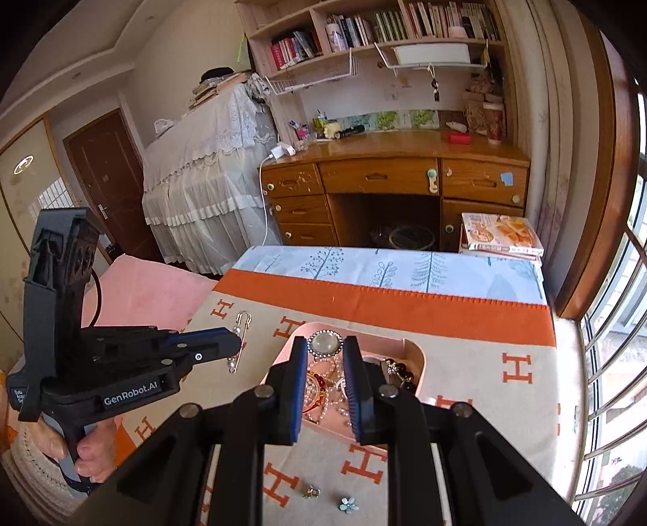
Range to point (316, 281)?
It's 46.6 centimeters away.
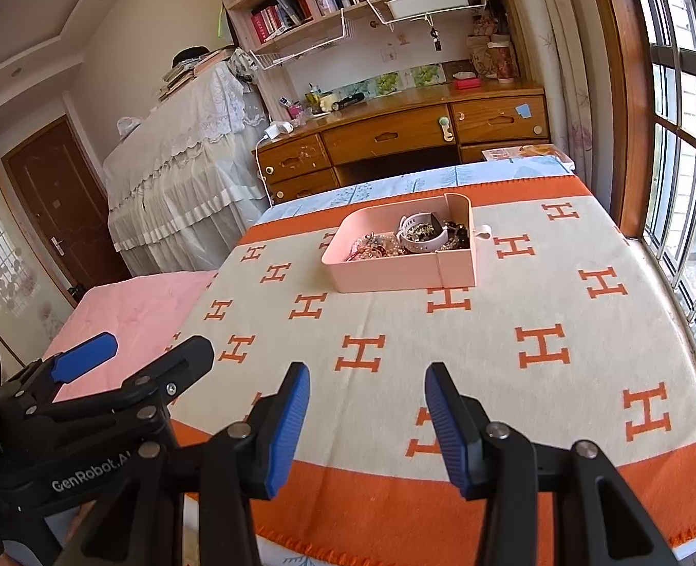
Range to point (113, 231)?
It's 192.2 centimeters away.
